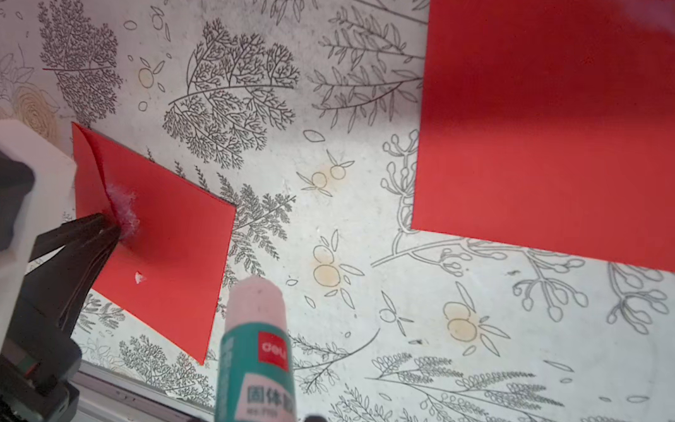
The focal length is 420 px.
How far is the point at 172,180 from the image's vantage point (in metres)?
0.205

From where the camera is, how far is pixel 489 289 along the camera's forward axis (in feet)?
0.566

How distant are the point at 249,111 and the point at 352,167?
4.9 cm

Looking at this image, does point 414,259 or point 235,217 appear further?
point 235,217

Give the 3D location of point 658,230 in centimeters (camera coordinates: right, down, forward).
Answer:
(9.2, 0.5, 14.7)

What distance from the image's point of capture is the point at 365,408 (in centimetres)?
21.7

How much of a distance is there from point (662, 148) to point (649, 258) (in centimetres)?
3.2

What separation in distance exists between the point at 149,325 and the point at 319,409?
0.117m

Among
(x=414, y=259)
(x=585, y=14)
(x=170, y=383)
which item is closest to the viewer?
(x=585, y=14)

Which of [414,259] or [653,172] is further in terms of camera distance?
[414,259]

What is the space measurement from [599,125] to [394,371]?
0.398ft

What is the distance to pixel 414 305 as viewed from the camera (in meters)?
0.186

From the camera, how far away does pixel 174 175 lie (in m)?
0.203

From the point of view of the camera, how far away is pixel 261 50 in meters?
0.166

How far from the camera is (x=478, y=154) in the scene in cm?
15.4

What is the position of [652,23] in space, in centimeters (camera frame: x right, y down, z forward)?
(8.0, -4.6, 12.9)

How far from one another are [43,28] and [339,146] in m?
0.171

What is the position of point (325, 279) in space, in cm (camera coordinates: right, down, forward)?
(-0.7, 2.9, 19.5)

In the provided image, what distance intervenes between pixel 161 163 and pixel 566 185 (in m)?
0.169

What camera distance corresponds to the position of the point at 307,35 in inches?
6.25

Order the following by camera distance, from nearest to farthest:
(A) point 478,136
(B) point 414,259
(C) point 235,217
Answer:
(A) point 478,136
(B) point 414,259
(C) point 235,217

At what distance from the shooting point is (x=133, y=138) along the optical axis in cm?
20.3

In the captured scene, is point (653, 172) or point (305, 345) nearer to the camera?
point (653, 172)
